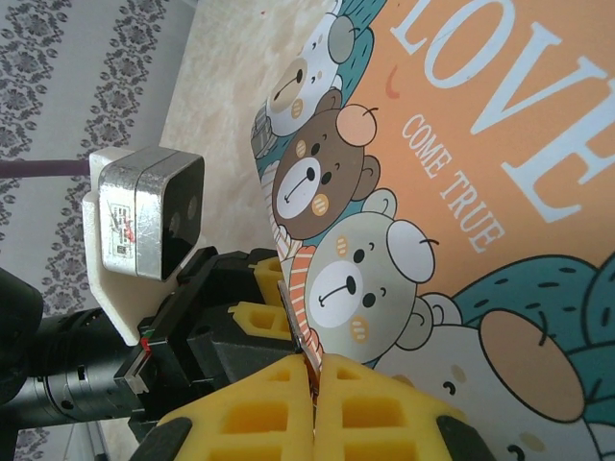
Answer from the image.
Input: At what distance from the camera does the spot at (470, 97) appear?
Output: Around 9.1 cm.
Input: What is the depth value of the key @ (295, 328)?
Output: Looks like 12.8 cm.
Input: How far does the camera sit from the spot at (311, 74)?
Output: About 15.3 cm from the camera.
